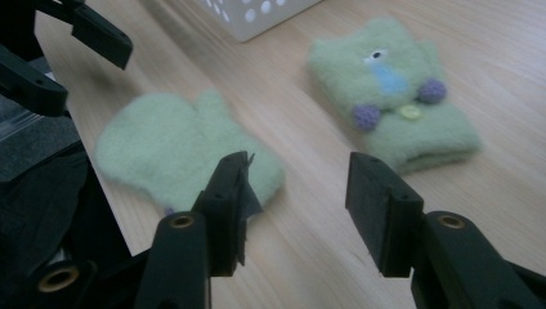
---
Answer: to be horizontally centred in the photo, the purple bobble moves left.
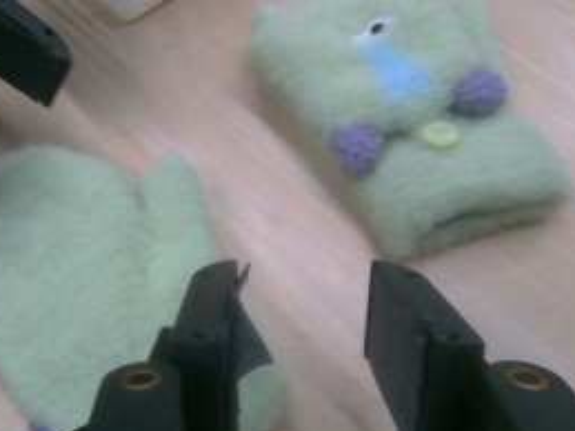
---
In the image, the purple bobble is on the right.
